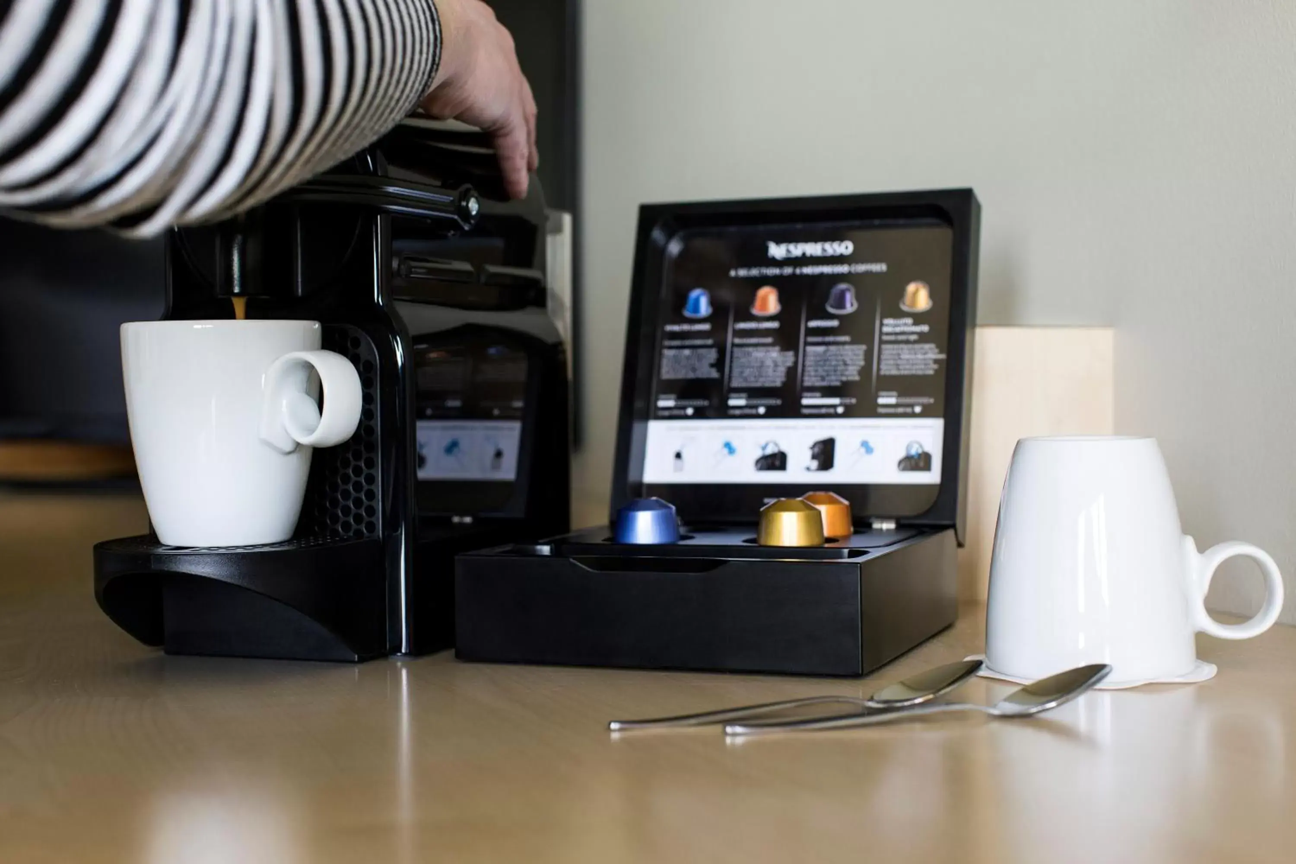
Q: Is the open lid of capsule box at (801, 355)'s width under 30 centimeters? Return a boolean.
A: true
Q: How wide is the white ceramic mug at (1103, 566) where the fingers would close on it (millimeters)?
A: about 108 millimeters
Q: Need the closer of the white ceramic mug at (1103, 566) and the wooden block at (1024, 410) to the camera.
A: the white ceramic mug
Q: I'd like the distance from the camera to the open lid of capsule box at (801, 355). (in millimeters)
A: about 1009 millimeters
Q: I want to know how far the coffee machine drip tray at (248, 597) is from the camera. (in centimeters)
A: about 87 centimeters
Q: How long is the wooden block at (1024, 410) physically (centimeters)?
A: about 14 centimeters
